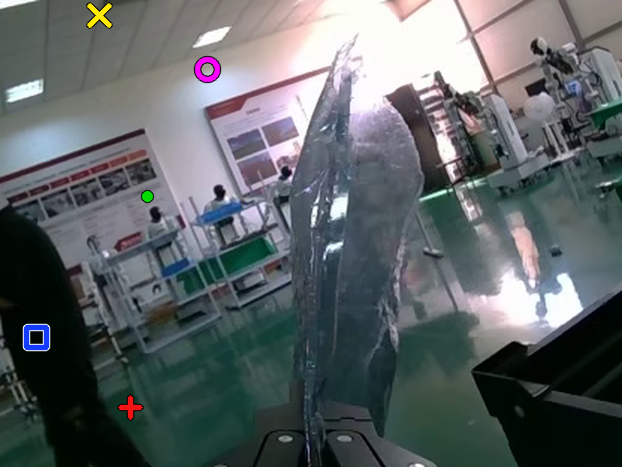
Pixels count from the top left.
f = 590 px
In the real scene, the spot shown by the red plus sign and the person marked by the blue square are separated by 231 cm, point to point.
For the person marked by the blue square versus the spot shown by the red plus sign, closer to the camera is the person marked by the blue square.
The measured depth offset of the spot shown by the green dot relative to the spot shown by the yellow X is 184 cm.
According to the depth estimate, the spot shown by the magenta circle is 846 cm from the camera.
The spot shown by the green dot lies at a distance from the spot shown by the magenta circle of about 212 cm.
